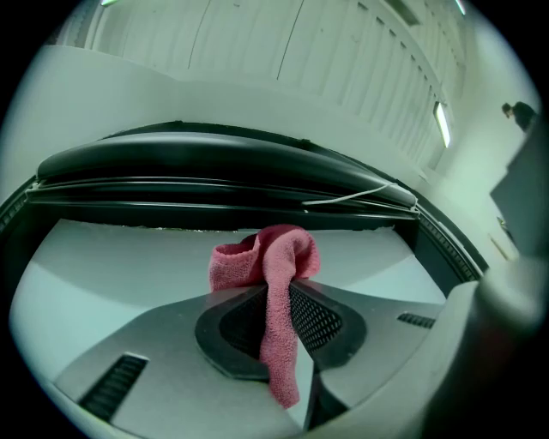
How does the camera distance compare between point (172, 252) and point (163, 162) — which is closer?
point (163, 162)

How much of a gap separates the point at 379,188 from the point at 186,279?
0.27 m

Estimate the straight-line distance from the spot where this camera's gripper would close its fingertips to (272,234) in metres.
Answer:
0.04

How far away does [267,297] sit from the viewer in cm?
9.2

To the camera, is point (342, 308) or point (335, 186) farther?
point (335, 186)

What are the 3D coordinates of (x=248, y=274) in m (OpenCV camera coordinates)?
(-0.021, 0.046, 0.096)

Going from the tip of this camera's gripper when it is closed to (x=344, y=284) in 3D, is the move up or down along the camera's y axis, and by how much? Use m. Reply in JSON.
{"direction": "down", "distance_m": 0.031}

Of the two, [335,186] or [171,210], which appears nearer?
[171,210]

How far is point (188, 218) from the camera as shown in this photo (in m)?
0.13

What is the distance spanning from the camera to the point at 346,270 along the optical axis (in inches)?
6.28

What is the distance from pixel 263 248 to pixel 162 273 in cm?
10.8

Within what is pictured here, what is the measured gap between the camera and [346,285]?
0.462 ft

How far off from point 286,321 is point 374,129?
1.68 meters

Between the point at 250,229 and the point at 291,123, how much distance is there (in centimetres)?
87.8

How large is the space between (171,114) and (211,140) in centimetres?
90.5

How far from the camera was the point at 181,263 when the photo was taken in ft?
0.38

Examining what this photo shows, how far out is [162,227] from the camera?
0.436 feet

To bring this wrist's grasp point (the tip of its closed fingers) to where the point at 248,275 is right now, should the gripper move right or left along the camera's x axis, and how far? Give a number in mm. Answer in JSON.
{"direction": "left", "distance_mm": 29}

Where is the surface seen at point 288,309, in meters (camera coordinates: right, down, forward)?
(0.011, 0.072, 0.088)

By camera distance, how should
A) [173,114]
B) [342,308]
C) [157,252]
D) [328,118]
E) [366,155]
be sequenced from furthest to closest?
[366,155] > [328,118] > [173,114] > [157,252] > [342,308]

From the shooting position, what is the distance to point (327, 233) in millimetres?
210

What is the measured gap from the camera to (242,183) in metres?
0.11

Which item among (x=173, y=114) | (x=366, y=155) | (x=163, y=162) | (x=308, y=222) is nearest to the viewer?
(x=163, y=162)

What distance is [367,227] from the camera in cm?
24.8

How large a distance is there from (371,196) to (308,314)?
0.18m

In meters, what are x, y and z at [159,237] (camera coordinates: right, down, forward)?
(-0.141, 0.026, 0.127)

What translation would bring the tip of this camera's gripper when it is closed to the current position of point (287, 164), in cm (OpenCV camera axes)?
(0.4, -10.4, 0.8)
